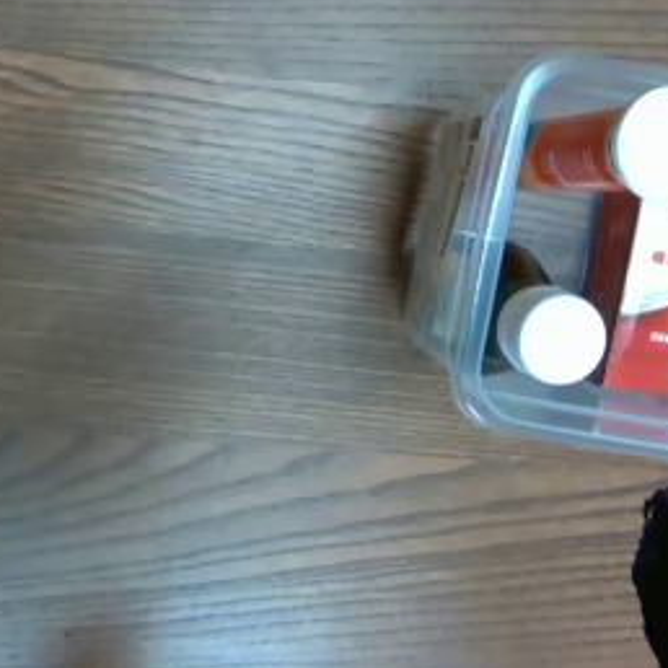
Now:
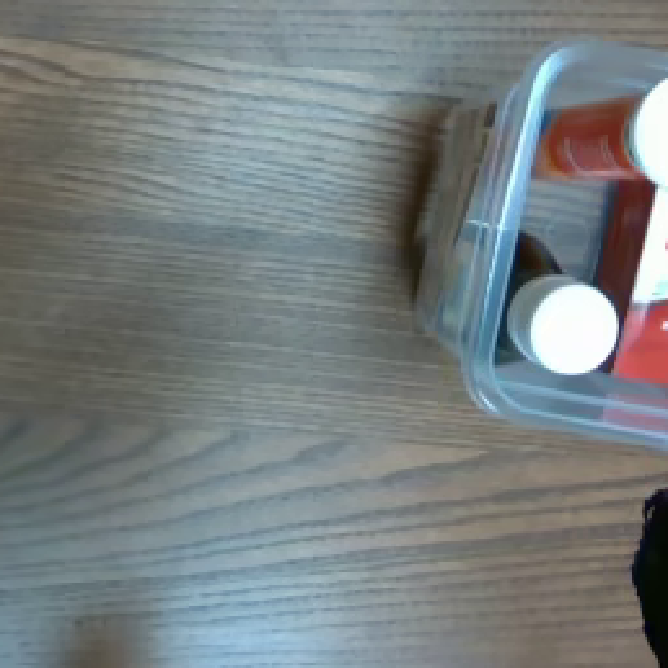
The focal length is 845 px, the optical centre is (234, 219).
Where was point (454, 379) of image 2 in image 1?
[443, 389]
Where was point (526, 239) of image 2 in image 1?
[514, 249]
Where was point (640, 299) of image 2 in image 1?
[628, 310]
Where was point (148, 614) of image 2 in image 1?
[138, 626]
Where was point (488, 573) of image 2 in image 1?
[477, 583]
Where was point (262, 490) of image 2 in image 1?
[252, 501]
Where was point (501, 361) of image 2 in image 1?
[490, 371]
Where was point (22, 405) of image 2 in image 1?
[11, 416]
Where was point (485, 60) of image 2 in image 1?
[472, 73]
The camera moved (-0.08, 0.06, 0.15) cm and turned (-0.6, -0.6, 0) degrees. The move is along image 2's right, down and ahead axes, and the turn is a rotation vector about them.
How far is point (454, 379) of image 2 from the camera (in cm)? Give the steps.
In image 1: (443, 389)
Lens distortion: small
Without the rotation = (443, 389) rotated by (0.6, 0.6, 0) degrees = (452, 380)
Disparity in x = 452 - 454 = -2 px, too small to triangulate
Depth ≈ 38.7 cm
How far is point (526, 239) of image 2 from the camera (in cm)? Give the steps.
In image 1: (514, 249)
Lens distortion: small
Without the rotation = (514, 249) rotated by (0.6, 0.6, 0) degrees = (524, 240)
Disparity in x = 524 - 526 = -2 px, too small to triangulate
Depth ≈ 34.1 cm
